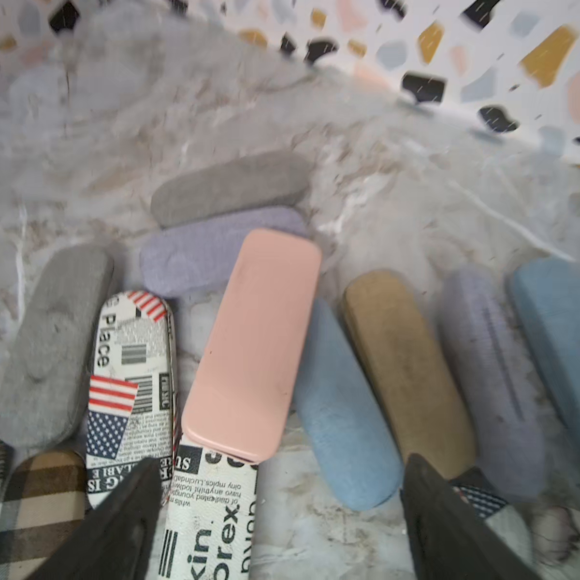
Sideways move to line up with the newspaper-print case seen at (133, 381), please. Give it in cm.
11.9 cm to the left, more or less.
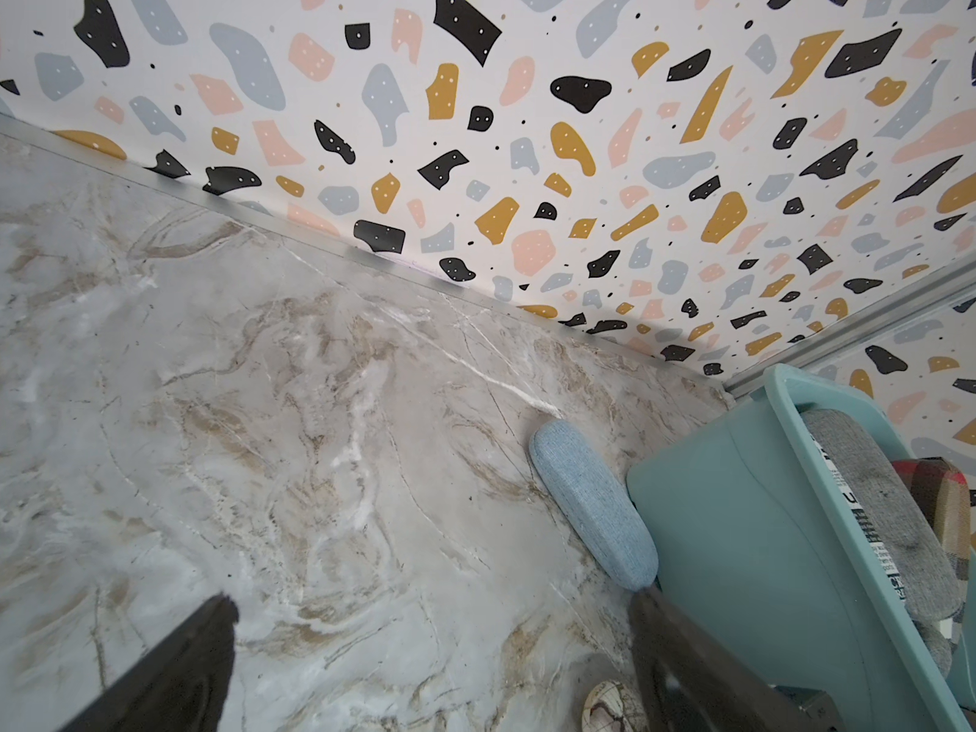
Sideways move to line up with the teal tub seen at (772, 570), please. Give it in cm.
25.5 cm to the right, more or less.
